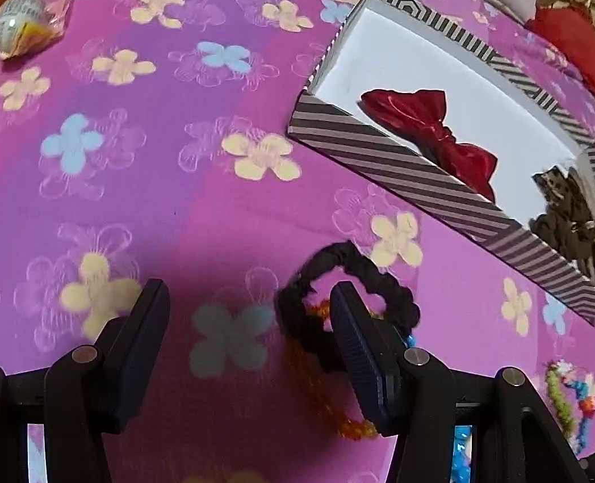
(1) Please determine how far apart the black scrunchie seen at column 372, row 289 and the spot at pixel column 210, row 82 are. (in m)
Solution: roughly 0.159 m
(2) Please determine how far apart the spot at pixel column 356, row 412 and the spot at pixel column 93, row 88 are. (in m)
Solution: roughly 0.236 m
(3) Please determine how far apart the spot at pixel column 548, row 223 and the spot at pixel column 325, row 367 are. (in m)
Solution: roughly 0.206 m
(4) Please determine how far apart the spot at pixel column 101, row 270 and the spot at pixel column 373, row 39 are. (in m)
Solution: roughly 0.287 m
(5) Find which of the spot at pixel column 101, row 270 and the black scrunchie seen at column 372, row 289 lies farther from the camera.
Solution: The black scrunchie seen at column 372, row 289 is more distant.
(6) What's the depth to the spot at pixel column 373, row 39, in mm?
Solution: Maybe 275 mm.
